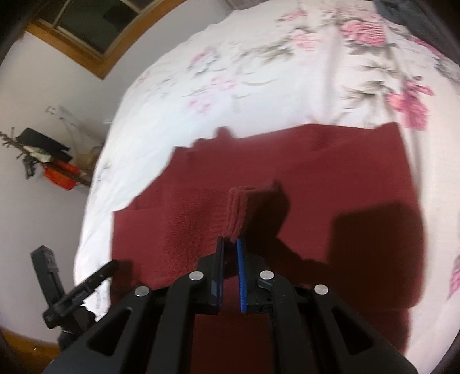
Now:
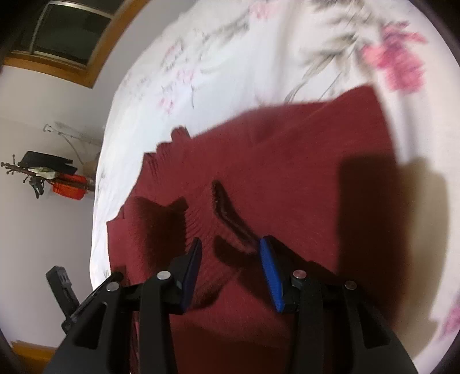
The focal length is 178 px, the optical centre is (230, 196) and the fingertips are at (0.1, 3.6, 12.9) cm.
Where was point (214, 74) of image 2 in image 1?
[259, 88]
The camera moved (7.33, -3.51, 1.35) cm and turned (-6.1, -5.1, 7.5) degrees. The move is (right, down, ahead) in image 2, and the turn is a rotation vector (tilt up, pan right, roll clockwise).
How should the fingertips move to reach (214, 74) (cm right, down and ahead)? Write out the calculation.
Match in image 1: (259, 88)
Lens distortion: too large to triangulate
Depth by eye ≈ 23.7 cm
Right of the camera ≈ -2.5 cm
Down from the camera ≈ -19.5 cm
From the fingertips = (right, down, depth) - fingertips = (-2.5, -19.5, 23.7) - (0.1, 3.6, 12.9) = (-2.6, -23.1, 10.8) cm
Would closing now pinch that exact spot? no
